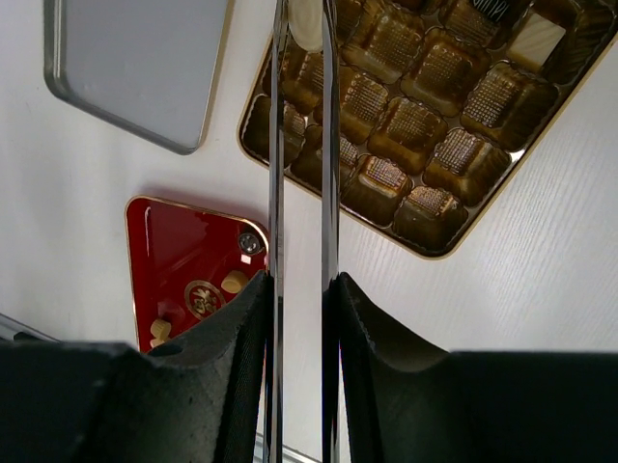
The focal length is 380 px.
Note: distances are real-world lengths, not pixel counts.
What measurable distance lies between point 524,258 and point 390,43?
196 millimetres

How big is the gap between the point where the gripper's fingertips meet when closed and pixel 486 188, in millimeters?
160

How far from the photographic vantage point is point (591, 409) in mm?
31

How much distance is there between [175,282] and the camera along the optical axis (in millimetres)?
431

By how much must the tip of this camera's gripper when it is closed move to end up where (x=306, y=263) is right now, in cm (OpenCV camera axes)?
(-0.1, 1.4, 21.9)

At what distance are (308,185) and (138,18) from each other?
0.221 meters

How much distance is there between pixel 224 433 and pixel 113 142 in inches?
15.60

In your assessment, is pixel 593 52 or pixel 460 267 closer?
pixel 593 52

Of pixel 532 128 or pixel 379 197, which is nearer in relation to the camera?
pixel 532 128

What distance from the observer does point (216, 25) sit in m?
0.310

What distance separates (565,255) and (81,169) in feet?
1.571

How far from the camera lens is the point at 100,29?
34.6 cm

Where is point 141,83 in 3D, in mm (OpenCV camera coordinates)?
(-159, -139, 353)

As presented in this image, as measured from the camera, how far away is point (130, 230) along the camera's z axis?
0.403 m

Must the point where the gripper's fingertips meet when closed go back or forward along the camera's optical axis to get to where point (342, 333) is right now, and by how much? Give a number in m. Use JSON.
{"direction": "back", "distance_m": 0.041}

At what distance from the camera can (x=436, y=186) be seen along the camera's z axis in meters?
0.259

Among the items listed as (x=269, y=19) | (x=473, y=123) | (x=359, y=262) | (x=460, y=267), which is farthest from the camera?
(x=359, y=262)

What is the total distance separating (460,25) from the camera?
249 mm

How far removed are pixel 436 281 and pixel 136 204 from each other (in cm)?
30.7

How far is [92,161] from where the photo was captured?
409mm

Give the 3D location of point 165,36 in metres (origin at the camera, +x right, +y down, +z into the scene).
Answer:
(-0.127, -0.171, 0.328)

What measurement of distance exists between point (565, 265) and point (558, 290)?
2.2 centimetres

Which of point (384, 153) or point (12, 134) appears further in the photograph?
point (12, 134)

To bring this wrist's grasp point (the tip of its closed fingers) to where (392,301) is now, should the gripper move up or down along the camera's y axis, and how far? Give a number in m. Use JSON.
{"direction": "down", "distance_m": 0.048}

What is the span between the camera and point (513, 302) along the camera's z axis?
1.037 ft

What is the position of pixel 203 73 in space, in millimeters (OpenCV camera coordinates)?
(-94, -138, 329)

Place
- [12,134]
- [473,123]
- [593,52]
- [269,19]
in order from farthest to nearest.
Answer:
1. [12,134]
2. [269,19]
3. [473,123]
4. [593,52]
